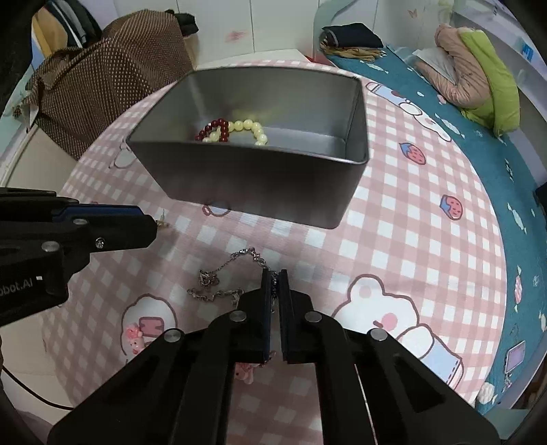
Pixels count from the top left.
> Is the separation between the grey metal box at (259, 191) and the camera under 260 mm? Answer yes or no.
yes
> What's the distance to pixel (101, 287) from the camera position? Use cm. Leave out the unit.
13.2
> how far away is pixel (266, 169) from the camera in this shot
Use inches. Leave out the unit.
4.0
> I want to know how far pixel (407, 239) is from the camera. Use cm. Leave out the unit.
13.6
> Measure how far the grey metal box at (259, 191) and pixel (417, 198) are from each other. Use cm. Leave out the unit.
13.4
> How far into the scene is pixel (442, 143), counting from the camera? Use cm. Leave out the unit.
17.7
